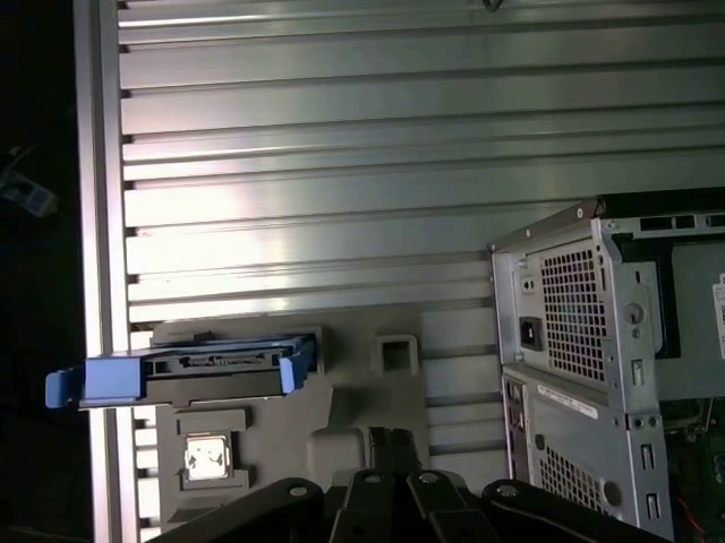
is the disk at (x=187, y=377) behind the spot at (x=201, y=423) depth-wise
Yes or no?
No
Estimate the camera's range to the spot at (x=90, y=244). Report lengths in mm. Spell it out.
Three hundred sixty-eight millimetres
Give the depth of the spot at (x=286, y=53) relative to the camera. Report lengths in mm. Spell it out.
Three hundred eighty-three millimetres
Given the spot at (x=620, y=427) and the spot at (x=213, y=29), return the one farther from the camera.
The spot at (x=213, y=29)
